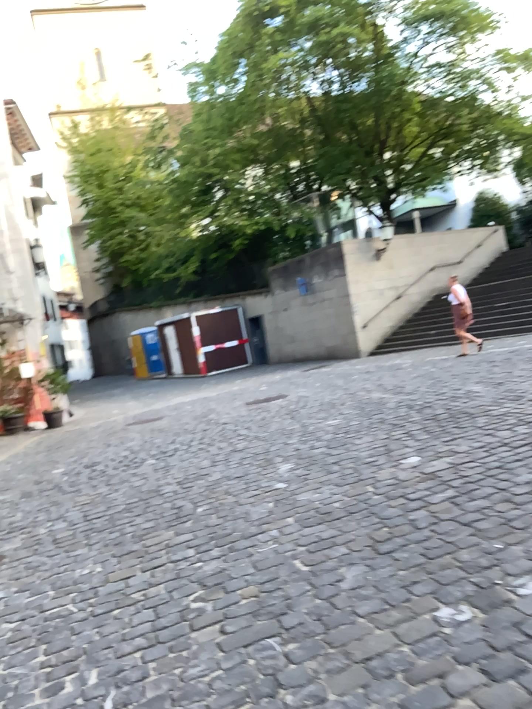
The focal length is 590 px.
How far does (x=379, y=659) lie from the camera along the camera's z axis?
2.10 m

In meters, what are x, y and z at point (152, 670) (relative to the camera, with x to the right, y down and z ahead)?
(-0.44, 1.27, 2.33)

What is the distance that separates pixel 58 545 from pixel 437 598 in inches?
108

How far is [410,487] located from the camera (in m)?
3.79

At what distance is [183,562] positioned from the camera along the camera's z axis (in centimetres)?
332

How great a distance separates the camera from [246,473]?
494 centimetres

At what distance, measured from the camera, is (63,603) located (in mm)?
3107

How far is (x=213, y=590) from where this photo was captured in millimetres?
2893

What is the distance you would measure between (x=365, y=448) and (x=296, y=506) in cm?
129

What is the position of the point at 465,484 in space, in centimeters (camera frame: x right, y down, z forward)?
(123, 84, 363)

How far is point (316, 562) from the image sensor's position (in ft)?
9.76

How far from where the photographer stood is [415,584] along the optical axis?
100 inches

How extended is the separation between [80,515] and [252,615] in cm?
256

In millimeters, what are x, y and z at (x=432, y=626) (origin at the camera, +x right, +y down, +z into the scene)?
(628, 1047, 2225)

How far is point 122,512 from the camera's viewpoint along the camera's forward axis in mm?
4539
